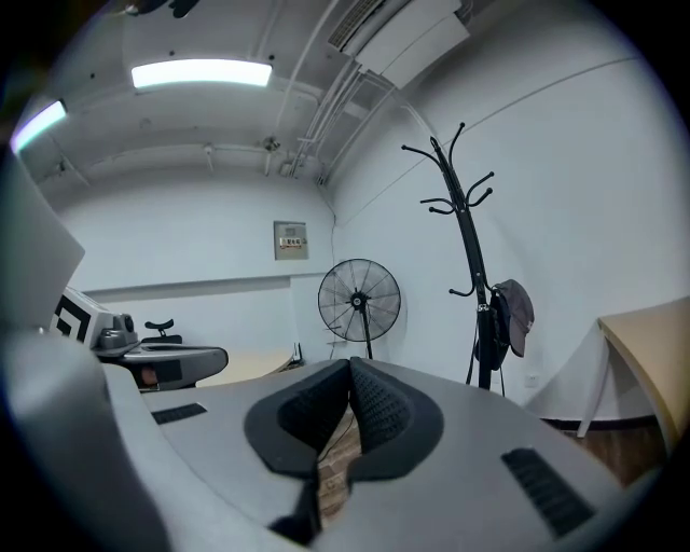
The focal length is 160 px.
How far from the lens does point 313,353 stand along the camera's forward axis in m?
2.110

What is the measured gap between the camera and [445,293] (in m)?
1.177

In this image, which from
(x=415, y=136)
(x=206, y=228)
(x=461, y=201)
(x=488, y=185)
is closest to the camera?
(x=461, y=201)

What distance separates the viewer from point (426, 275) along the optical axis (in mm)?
1321

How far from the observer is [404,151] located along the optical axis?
1.359 m

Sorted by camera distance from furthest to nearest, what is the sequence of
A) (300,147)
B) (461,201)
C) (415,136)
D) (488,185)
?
1. (300,147)
2. (415,136)
3. (488,185)
4. (461,201)

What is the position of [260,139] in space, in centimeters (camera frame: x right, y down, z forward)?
(-117.8, -183.6, 166.0)

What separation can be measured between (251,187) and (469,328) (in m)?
2.976

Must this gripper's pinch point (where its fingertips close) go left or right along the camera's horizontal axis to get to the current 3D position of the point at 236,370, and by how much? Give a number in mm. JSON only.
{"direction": "left", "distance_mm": 663}

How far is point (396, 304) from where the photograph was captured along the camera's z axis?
4.700 feet

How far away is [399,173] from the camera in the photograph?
146.0 cm

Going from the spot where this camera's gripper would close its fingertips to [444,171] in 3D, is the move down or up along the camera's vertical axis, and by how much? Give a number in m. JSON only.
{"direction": "up", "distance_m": 0.496}

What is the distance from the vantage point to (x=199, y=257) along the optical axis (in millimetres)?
1542

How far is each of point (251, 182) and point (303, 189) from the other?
804 mm

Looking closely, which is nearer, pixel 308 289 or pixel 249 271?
pixel 249 271

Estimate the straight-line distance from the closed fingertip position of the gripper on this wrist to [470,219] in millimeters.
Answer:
705

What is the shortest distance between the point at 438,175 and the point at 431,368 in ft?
5.499

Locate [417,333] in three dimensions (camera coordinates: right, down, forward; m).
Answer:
(0.647, 0.536, 1.405)

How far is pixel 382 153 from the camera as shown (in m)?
1.607

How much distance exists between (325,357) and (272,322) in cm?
88.1

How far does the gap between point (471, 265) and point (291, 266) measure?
201.4 centimetres

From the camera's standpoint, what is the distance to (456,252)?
3.571 feet

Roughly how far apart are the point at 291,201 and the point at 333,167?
864 mm

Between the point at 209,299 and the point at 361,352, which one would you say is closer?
the point at 209,299

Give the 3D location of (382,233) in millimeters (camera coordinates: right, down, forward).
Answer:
(374, -466, 1735)

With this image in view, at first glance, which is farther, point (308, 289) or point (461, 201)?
point (308, 289)

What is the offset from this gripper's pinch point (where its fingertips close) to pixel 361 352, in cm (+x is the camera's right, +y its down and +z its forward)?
(19.8, 100.5, 204.4)
